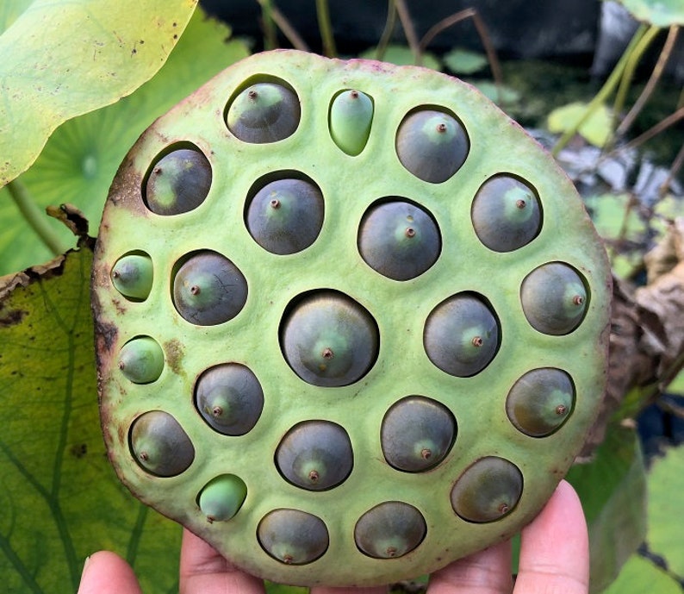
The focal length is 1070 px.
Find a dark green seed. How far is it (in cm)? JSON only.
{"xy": [399, 240], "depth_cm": 19.2}
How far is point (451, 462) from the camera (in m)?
0.202
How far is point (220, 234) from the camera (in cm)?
19.8
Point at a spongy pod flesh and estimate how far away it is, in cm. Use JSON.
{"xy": [345, 322], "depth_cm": 19.3}
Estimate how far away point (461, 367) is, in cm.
19.6
